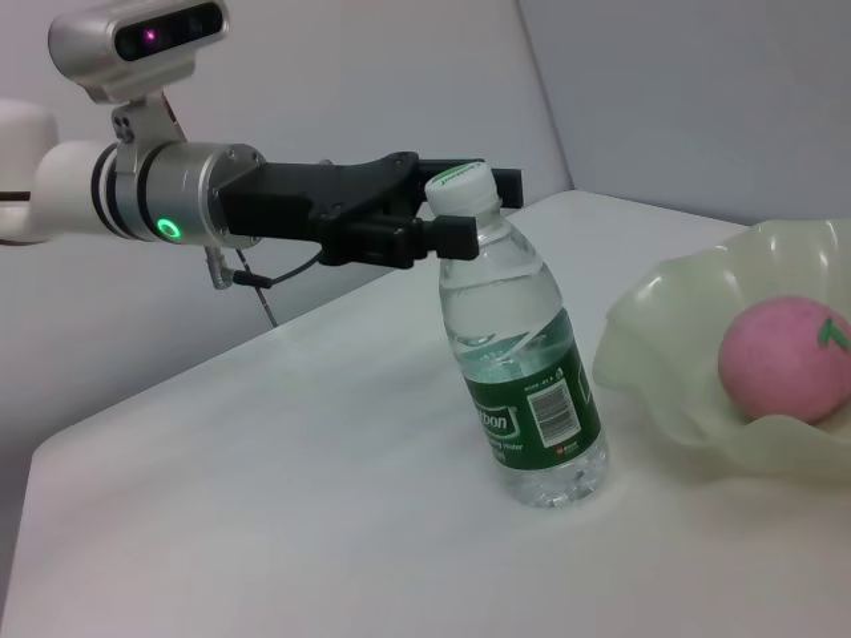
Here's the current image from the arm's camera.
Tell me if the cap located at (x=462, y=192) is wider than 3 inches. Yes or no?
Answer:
no
